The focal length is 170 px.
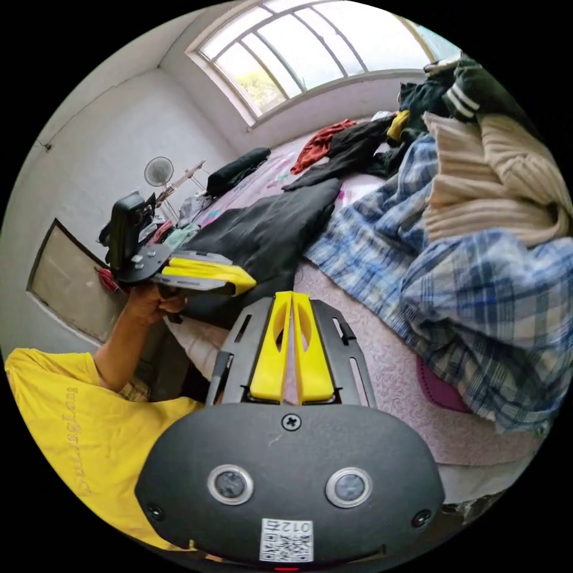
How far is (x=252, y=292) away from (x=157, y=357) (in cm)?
276.0

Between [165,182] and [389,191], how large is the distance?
173.4cm

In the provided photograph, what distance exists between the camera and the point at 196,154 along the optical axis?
72.48 inches

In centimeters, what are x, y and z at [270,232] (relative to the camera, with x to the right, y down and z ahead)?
(-3.6, -12.3, 33.6)

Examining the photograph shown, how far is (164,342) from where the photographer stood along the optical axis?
2.060 m

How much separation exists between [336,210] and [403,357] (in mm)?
315

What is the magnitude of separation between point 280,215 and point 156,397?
2.632 meters

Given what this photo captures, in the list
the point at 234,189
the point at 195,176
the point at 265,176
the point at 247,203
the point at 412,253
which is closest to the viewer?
the point at 412,253

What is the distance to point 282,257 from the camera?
27.5 cm

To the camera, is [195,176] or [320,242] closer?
[320,242]

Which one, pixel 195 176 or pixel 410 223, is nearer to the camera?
pixel 410 223

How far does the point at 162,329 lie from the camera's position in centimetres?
210.5

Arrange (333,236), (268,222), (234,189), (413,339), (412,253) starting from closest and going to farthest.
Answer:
(413,339) → (412,253) → (333,236) → (268,222) → (234,189)

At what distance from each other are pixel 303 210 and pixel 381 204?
155 millimetres

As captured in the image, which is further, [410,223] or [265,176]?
[265,176]

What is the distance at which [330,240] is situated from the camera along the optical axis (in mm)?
298

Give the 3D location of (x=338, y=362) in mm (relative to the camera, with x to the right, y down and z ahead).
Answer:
(22, 31, 69)

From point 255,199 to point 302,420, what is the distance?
790mm

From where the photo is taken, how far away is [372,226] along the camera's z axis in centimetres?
27.1

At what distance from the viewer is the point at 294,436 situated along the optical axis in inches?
1.55

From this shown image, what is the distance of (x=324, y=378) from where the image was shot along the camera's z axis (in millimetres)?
63

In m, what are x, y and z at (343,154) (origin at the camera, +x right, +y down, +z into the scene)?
(0.189, -0.467, 0.441)

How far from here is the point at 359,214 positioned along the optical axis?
11.69 inches
